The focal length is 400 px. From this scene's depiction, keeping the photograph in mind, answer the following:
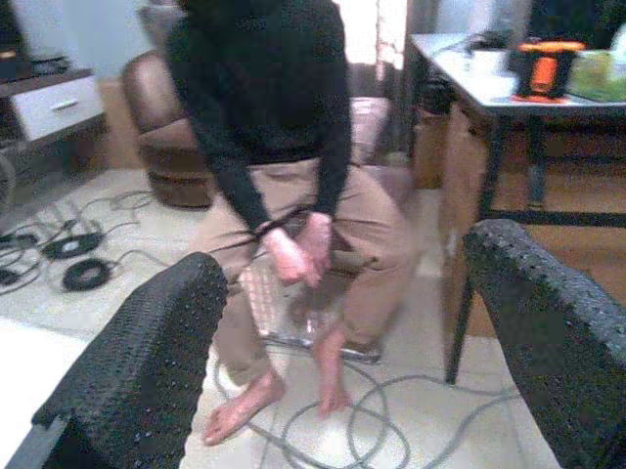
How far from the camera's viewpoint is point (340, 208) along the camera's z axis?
849 mm

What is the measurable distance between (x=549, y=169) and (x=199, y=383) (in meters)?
0.95

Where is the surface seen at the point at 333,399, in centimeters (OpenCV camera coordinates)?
(3.8, 38.2, 91.4)

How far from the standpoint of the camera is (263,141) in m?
0.85

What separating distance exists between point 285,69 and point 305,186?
24.1cm

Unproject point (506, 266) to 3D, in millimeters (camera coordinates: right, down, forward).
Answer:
(41, 7, 86)

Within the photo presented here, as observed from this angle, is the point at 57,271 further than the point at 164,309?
Yes

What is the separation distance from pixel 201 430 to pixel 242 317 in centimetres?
33.0

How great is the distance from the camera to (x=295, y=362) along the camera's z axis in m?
1.05

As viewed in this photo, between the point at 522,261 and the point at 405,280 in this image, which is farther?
the point at 405,280

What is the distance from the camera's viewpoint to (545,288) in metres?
0.07

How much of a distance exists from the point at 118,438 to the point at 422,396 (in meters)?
1.02

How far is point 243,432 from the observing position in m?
0.89

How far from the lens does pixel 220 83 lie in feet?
2.54

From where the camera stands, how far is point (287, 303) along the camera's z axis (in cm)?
123.8

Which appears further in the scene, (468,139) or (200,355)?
(468,139)

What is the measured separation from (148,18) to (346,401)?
3.071ft

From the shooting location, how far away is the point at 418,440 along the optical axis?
2.866 ft

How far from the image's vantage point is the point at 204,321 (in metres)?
0.09

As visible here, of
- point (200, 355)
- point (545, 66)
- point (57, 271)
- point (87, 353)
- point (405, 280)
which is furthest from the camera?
point (57, 271)

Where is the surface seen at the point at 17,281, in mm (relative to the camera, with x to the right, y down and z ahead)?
(-980, 161, 1300)

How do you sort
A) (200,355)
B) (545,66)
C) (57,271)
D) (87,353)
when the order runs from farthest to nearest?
(57,271)
(545,66)
(200,355)
(87,353)
